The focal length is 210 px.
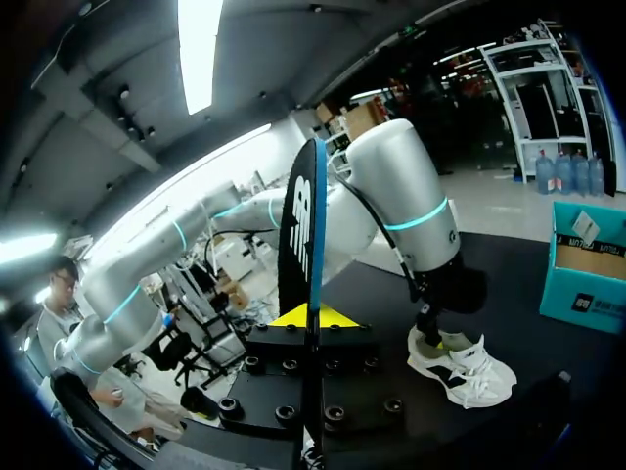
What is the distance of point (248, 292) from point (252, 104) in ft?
13.952

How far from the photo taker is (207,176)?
13.442ft

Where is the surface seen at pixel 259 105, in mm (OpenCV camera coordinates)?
(-1324, -3069, 4316)

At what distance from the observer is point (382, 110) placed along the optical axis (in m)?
2.892

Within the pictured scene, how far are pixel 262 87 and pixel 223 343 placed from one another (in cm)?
475.1

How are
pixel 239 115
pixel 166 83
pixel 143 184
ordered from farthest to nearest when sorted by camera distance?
1. pixel 239 115
2. pixel 143 184
3. pixel 166 83

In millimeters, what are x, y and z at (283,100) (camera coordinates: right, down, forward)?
(-778, -3324, 4532)

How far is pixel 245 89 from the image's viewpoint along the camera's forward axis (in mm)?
3446

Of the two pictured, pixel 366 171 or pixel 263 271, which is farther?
pixel 263 271

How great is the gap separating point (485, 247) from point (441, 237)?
1.789ft

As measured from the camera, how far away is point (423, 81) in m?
2.731

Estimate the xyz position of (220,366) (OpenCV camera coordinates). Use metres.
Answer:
(-0.888, 1.303, 1.520)

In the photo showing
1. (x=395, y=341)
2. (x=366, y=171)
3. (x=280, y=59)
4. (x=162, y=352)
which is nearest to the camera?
(x=366, y=171)

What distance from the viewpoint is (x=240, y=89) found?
3321mm

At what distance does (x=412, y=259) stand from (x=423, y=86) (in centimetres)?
421.8

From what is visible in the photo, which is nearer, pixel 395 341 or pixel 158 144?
pixel 395 341

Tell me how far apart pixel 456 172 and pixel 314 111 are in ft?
12.646

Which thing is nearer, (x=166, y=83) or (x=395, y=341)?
(x=395, y=341)

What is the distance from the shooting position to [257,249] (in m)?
3.711

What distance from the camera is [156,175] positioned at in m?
3.590

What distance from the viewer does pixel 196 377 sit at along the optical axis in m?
1.594

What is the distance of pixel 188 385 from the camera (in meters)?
1.478

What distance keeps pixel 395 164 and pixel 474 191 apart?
291.6cm
